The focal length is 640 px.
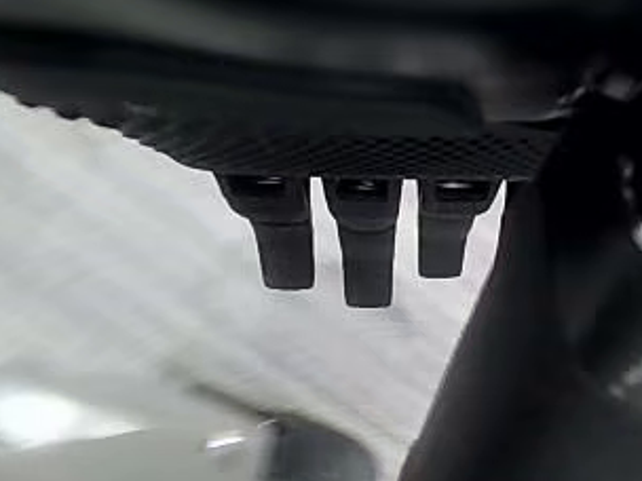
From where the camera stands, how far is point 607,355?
0.053 meters

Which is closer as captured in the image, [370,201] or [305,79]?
[305,79]

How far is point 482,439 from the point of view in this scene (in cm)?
6.4

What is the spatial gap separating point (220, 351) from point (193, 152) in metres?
0.487

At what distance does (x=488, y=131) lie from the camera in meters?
0.074

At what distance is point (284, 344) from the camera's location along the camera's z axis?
0.567 meters

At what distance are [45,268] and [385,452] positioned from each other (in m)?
0.324

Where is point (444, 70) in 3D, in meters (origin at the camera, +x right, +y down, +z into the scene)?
(0.012, -0.016, 0.061)

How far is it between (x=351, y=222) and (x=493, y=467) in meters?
0.100

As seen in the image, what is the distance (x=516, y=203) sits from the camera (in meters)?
0.068

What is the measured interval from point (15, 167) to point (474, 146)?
0.558 metres

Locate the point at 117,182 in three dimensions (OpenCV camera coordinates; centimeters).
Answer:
(-16.6, -4.6, 57.4)

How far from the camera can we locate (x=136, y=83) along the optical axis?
7.0cm

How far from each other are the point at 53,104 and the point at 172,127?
0.012 meters

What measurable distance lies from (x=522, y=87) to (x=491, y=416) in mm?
33

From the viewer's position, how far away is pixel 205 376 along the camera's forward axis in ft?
1.834

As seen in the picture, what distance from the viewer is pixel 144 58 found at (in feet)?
0.218

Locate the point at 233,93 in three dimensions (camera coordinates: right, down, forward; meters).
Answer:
(-0.009, -0.015, 0.070)

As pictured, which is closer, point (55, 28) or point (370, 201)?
point (55, 28)

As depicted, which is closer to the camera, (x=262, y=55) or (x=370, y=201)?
(x=262, y=55)

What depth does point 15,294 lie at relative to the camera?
1.843ft
